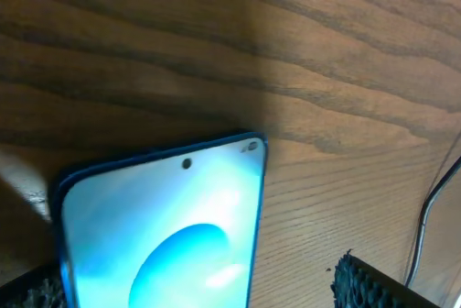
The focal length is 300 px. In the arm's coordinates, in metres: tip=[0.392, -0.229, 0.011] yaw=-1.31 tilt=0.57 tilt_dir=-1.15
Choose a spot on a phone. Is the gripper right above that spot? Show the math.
Phone: at (155, 212)
Spot straight below the gripper: (187, 251)
Offset right in the image ~ -0.010 m
Offset up in the image ~ 0.019 m
Image right, in the arm's axes = (cos(yaw), sin(yaw)) = (cos(-1.31), sin(-1.31)) = (0.258, -0.966)
Image up, in the arm's axes = (-sin(yaw), cos(yaw)) = (0.966, 0.258)
Move = offset right * image right + offset up * image up = -0.010 * (0.258, -0.966) + 0.019 * (0.966, 0.258) = (0.016, 0.015) m
Target = tip + move = (0.392, -0.229) + (0.016, 0.015) = (0.408, -0.214) m
Length of the move = sqrt(0.016**2 + 0.015**2) = 0.022 m
Lined up (within 0.02 m)? 0.022 >= 0.02, so no
